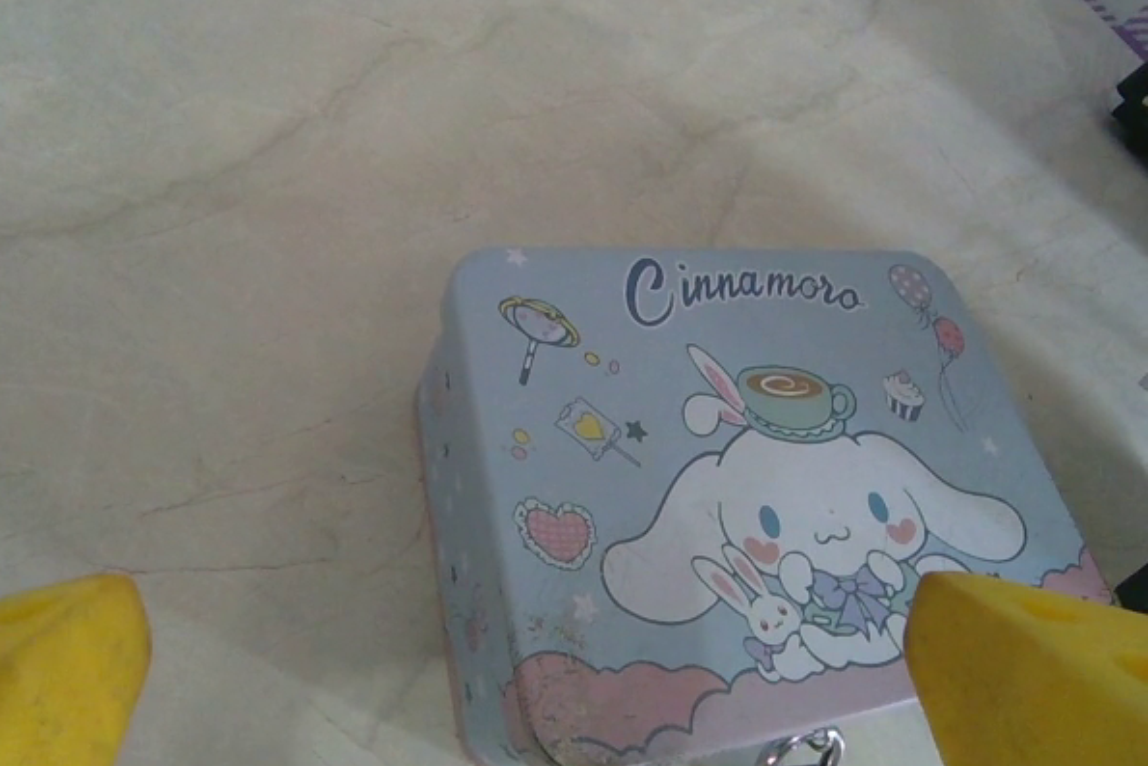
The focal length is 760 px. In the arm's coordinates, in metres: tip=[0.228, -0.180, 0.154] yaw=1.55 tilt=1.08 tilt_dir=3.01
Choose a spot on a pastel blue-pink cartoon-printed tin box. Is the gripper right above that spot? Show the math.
Pastel blue-pink cartoon-printed tin box: at (705, 462)
Spot straight below the gripper: (436, 744)
Gap right in the image ≈ 0.058 m
Gap up in the image ≈ 0.057 m
Image right, in the arm's axes = (cos(yaw), sin(yaw)) = (cos(1.55), sin(1.55)) = (0.021, 1.000)
Image up, in the arm's axes = (-sin(yaw), cos(yaw)) = (-1.000, 0.021)
Move = gap right · image right + gap up · image up = 0.058 · (0.021, 1.000) + 0.057 · (-1.000, 0.021) = (-0.056, 0.059) m
Target = tip + move = (0.228, -0.180) + (-0.056, 0.059) = (0.172, -0.121) m
Distance to move = √((-0.056)² + 0.059²) = 0.081 m
Lined up (within 0.02 m)? 0.081 ≥ 0.02, so no
